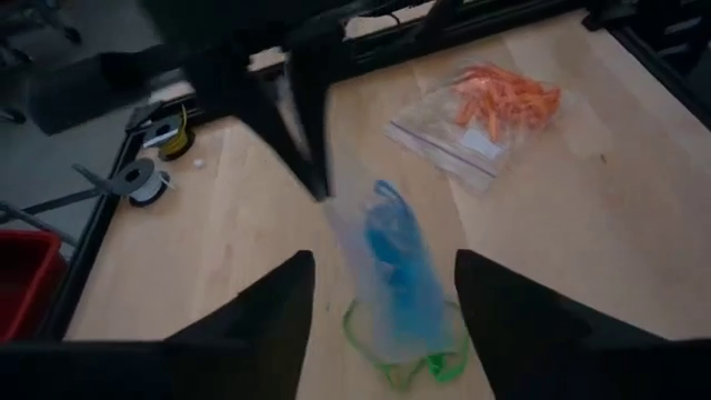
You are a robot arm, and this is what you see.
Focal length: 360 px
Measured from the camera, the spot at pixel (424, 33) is 0.505 m away.
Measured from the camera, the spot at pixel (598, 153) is 0.358 m away.
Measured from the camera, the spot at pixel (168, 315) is 0.396 m away.
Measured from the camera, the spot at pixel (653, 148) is 0.345 m away.
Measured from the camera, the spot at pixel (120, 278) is 0.449 m away.
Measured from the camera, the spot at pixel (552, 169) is 0.363 m away.
